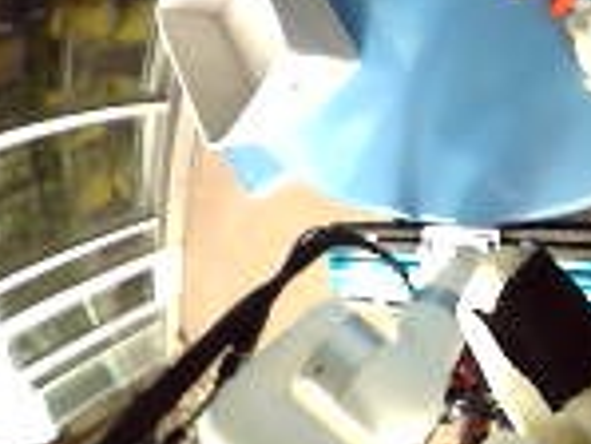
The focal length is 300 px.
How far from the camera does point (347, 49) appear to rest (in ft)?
1.361

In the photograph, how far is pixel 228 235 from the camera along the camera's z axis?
2.348m

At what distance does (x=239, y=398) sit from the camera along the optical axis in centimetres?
23.4

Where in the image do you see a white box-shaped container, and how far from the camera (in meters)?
[243,25], 0.560 meters

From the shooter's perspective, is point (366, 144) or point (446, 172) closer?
point (446, 172)

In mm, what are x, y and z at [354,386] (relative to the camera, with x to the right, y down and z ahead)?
(50, 151, 246)

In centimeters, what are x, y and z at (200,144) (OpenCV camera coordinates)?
(-72.9, -58.7, 226.6)

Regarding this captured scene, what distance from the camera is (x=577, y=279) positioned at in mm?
312

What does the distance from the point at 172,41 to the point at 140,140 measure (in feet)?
6.381

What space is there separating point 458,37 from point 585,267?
0.373m

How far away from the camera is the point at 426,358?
27.2cm

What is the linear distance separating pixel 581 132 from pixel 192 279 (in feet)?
10.847

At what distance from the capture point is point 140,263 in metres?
2.774

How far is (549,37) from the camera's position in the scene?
242 millimetres

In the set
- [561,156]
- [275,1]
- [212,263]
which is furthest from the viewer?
[212,263]

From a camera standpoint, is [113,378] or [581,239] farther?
[113,378]

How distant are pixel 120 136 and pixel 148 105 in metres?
0.377

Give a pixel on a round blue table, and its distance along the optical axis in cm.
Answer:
(442, 105), 36.5 cm

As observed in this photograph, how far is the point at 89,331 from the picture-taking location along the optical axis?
2.782 meters
